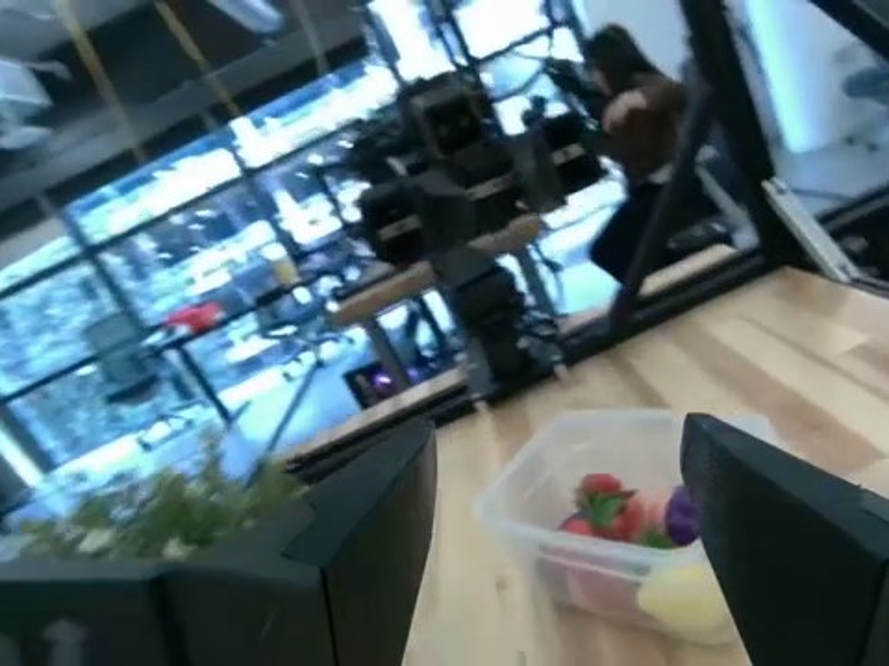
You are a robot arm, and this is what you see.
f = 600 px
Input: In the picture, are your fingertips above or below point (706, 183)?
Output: below
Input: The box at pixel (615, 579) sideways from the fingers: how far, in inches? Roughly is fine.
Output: 2 right
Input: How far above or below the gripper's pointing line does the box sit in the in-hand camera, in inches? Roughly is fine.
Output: 7 down
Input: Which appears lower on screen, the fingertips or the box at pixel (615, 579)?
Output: the box at pixel (615, 579)
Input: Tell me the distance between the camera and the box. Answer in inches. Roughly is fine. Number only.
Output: 13
